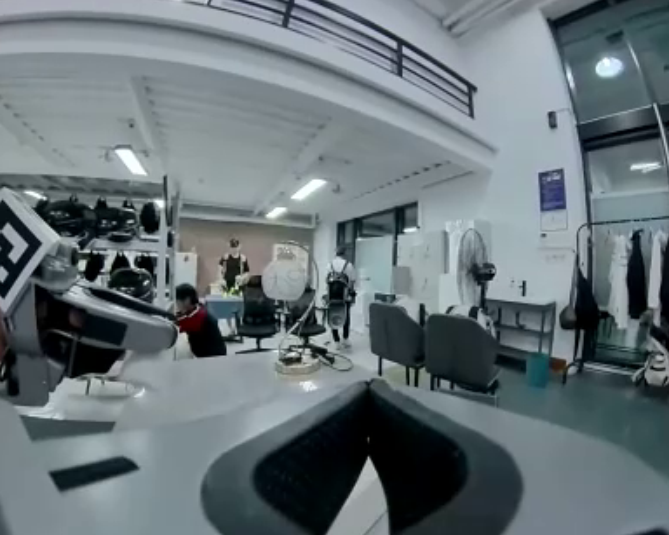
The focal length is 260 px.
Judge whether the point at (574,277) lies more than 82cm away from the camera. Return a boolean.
True
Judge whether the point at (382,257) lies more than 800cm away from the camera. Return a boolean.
False
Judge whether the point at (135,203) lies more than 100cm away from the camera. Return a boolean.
True
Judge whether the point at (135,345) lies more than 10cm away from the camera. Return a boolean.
True
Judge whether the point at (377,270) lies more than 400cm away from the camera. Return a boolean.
True
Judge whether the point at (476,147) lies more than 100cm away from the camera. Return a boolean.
True
